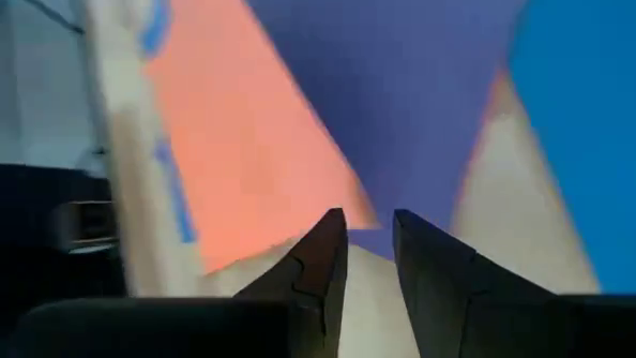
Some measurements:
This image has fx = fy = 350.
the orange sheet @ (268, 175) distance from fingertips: 21.5 centimetres
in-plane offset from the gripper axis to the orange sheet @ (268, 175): left by 7.5 centimetres, then down by 6.1 centimetres
